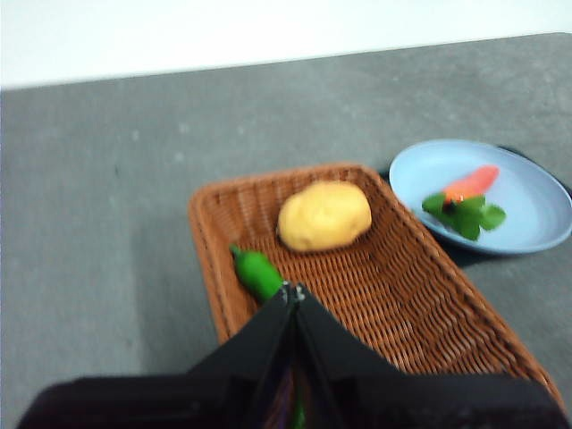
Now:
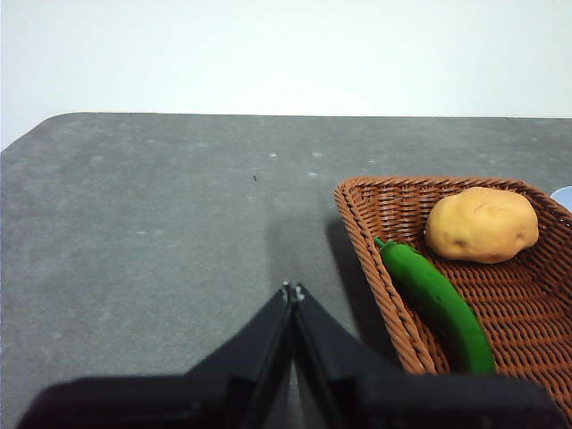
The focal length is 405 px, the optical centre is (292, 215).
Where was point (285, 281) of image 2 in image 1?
[152, 300]
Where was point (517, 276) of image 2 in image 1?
[356, 256]
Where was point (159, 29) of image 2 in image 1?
out of view
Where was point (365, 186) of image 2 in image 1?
[220, 195]
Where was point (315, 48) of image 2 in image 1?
out of view
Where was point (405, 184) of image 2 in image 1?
[259, 186]
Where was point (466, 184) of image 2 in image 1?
[314, 177]
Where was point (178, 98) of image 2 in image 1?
[17, 68]
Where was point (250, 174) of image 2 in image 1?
[111, 167]
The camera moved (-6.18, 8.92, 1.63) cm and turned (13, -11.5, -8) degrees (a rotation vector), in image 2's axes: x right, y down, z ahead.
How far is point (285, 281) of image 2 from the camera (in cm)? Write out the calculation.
Match in image 1: (152, 300)
Lens distortion: small
Without the rotation = (152, 300) rotated by (-13, 11.5, 8) degrees = (215, 379)
Parallax in y = 379 - 281 = 98 px
Pixels from centre = 379 - 215 = 164 px
Depth = (focal length · move down - pixels from centre · move ahead) / parallax = (405 · 8.92 - 164 · 1.63) / 98 = (3612.6 - 267.32) / 98 = 3345.28 / 98 = 34.1 cm
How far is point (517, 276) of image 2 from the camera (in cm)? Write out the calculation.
Match in image 1: (356, 256)
Lens distortion: small
Without the rotation = (356, 256) rotated by (-13, 11.5, 8) degrees = (435, 374)
Parallax in y = 374 - 276 = 98 px
Pixels from centre = 374 - 215 = 159 px
Depth = (focal length · move down - pixels from centre · move ahead) / parallax = (405 · 8.92 - 159 · 1.63) / 98 = (3612.6 - 259.17) / 98 = 3353.43 / 98 = 34.2 cm
